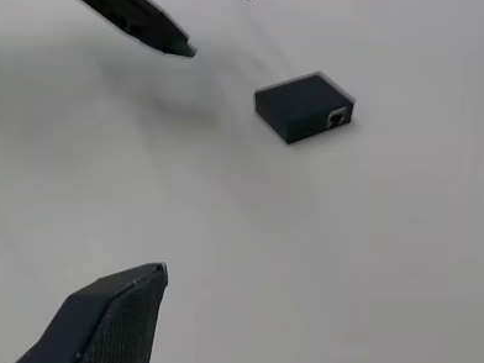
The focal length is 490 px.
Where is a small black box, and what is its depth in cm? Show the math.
Location: (305, 106)
Endpoints: (264, 120), (345, 93)
Size in the image = √((345 − 264)² + (120 − 93)²) = 85 px
Physical size ≈ 5.9 cm
Depth = focal length × physical size ÷ size in the image = 490 × 5.9 ÷ 85 = 34.0 cm
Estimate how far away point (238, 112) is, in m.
0.347
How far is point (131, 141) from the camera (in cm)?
32.3
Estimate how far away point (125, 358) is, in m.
0.078
